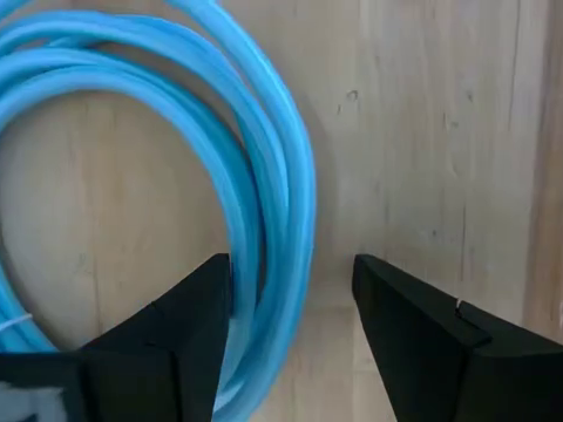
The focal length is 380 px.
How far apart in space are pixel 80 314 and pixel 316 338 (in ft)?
0.26

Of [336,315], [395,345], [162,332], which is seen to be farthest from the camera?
[336,315]

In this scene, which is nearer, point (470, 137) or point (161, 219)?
point (470, 137)

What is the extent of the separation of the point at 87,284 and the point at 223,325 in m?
0.06

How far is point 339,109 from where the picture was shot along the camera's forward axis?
99 millimetres

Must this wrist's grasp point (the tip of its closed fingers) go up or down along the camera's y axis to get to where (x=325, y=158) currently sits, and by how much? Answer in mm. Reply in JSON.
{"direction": "up", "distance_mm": 33}

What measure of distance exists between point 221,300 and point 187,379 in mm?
23

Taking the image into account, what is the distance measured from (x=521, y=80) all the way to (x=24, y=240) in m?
0.15

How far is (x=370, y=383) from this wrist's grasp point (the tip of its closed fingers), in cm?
3.7

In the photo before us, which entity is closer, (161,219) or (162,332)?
(162,332)

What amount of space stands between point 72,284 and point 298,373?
0.08 meters

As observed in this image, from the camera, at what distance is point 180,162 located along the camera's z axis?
0.11m

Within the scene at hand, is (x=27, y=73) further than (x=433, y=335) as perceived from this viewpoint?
Yes

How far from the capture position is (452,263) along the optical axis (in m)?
0.10

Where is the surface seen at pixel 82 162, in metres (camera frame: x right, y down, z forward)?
(-0.062, -0.015, 0.116)

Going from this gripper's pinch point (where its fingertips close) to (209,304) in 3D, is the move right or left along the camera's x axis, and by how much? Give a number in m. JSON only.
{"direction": "left", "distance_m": 0.021}

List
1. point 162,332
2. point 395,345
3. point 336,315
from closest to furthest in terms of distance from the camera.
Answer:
point 162,332
point 395,345
point 336,315

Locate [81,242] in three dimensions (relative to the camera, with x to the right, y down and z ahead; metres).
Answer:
(-0.065, 0.010, 0.121)

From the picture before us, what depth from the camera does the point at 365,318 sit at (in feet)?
0.33

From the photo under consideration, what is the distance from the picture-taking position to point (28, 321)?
123mm

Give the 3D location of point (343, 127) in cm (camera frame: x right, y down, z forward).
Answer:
(1.6, -2.2, 10.0)

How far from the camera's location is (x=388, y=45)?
3.72 inches

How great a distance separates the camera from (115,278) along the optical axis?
0.12 m

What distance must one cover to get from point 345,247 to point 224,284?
0.04 metres

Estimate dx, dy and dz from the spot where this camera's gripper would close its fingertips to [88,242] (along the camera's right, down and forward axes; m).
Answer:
(-0.069, -0.009, 0.011)

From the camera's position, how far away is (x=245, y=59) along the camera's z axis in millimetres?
95

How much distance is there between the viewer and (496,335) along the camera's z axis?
0.216 ft
